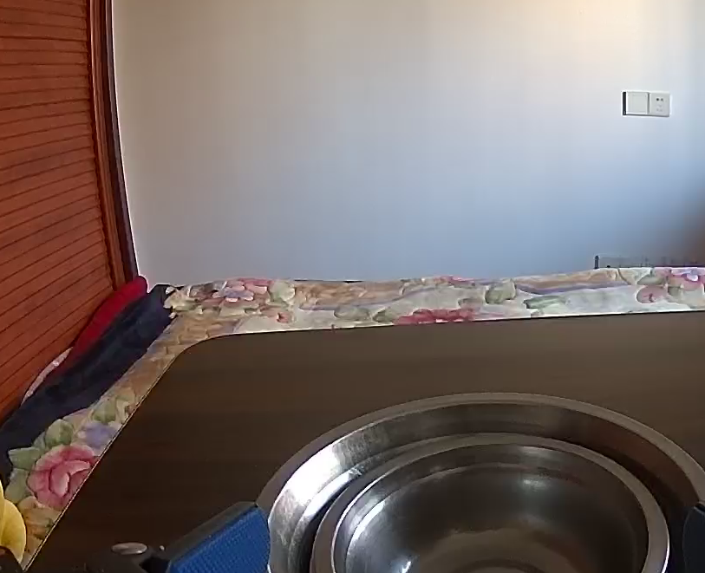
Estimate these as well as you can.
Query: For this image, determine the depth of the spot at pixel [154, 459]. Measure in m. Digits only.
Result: 0.42
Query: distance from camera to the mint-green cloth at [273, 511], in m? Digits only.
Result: Not in view.
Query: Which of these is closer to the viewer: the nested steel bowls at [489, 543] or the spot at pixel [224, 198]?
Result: nested steel bowls at [489, 543]
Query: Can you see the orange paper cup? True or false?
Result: False.
